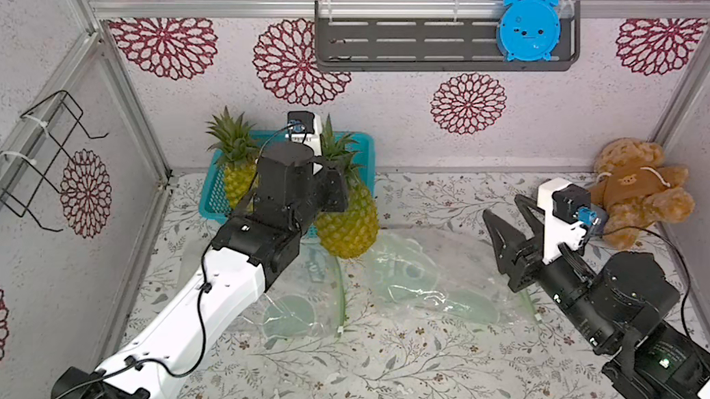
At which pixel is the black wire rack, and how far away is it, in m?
(16, 175), 0.734 m
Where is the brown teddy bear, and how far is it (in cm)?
(641, 192), 107.5 cm
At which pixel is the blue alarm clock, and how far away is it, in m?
(530, 25), 0.902 m
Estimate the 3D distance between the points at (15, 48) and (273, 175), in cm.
52.9
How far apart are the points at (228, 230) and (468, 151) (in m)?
0.804
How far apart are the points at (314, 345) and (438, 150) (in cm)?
56.4
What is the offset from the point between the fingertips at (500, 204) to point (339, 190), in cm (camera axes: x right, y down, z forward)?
-21.0, -2.1, 6.3
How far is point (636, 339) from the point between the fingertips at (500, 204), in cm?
22.7
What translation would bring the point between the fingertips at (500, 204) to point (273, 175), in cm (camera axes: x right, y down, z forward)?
-27.4, -3.1, -7.1
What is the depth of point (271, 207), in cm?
60.1
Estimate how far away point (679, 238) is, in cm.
116.3
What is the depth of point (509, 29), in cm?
90.0
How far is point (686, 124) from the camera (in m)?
1.133
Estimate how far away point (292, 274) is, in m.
1.052
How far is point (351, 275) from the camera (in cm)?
105.1
